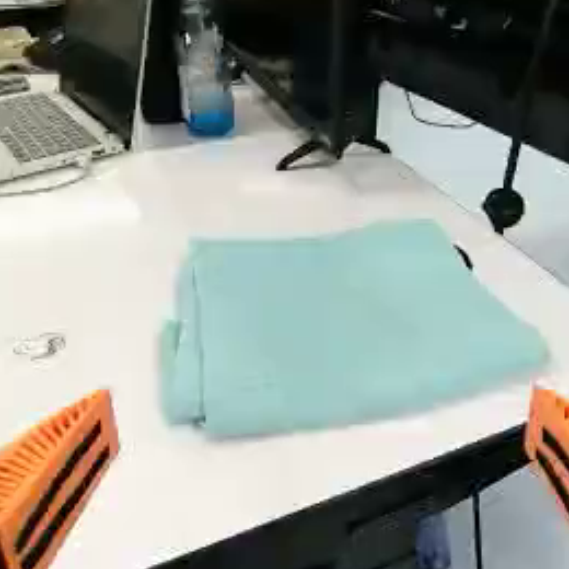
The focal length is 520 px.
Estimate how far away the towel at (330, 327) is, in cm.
39.8
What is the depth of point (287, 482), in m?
0.301
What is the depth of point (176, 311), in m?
0.423
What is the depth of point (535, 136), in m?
0.637
